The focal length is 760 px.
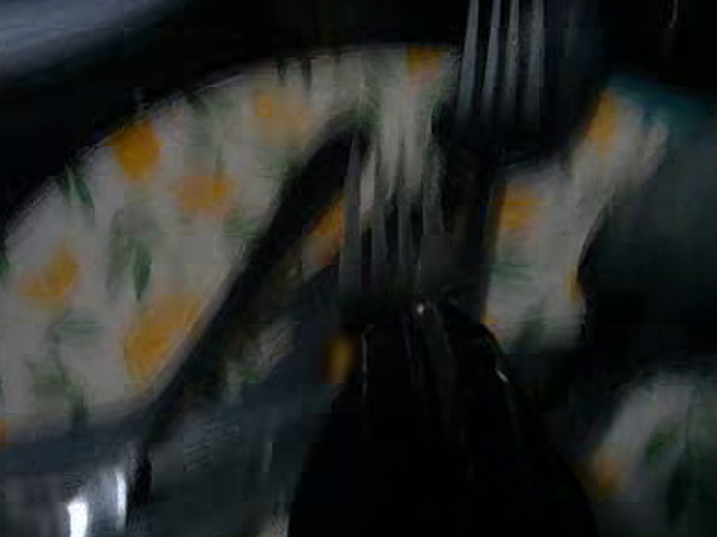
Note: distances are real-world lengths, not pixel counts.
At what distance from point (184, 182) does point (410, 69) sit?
0.078 m

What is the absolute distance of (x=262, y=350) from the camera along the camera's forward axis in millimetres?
167

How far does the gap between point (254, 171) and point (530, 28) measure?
8.6 cm

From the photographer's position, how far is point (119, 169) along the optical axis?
217mm

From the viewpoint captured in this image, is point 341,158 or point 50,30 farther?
point 50,30

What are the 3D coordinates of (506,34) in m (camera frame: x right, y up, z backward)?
(0.041, 0.065, -0.204)

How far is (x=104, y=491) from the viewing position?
144 millimetres

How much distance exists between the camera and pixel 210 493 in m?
0.142

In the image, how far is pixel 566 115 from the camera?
7.72 inches

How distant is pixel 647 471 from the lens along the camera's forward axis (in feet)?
0.459

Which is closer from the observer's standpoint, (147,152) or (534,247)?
(534,247)

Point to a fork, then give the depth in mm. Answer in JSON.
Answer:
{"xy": [510, 50], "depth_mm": 202}

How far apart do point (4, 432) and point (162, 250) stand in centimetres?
5.8

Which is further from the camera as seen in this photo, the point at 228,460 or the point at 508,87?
the point at 508,87

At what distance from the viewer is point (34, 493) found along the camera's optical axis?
5.72 inches

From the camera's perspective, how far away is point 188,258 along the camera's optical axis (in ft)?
0.643

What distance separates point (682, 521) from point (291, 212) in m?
0.113

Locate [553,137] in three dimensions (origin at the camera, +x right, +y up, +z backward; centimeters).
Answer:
(5.1, 3.4, -19.4)
